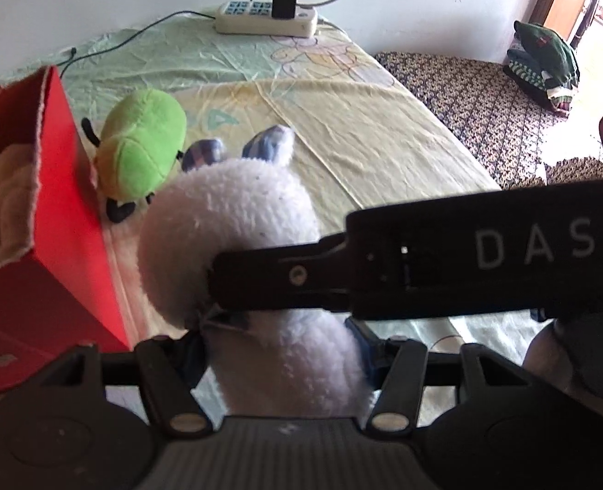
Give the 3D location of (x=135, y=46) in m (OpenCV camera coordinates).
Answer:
(-0.267, -0.321, 0.439)

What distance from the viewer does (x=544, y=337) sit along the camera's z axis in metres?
0.088

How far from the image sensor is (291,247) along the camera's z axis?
0.088 meters

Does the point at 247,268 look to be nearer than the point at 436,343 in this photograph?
Yes

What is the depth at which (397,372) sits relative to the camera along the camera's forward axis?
83 mm

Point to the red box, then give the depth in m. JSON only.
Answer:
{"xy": [63, 209], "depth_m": 0.156}

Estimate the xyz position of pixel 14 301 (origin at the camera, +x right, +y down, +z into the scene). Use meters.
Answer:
(-0.129, 0.027, 0.113)

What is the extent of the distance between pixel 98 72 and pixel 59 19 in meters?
0.194

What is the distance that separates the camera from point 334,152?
33.3 centimetres

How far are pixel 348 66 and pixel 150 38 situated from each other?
331mm

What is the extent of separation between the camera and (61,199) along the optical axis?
0.512 ft

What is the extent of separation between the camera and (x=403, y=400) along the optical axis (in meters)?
0.069

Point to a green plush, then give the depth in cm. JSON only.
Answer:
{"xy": [142, 140], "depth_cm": 21.2}

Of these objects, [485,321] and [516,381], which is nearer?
[516,381]

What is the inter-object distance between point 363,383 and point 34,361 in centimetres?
19.4

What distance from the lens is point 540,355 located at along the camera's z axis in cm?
8.5

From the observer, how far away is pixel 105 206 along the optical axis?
26.9 cm

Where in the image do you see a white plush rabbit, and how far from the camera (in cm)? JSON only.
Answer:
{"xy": [234, 218], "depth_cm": 10.5}

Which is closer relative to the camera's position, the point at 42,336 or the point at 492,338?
the point at 42,336

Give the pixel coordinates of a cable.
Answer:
(117, 46)

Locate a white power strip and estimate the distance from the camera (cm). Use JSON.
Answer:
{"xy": [266, 18], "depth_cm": 45.1}

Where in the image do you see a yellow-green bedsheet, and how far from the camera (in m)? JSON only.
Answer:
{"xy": [349, 126], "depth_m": 0.361}

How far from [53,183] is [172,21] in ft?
1.668
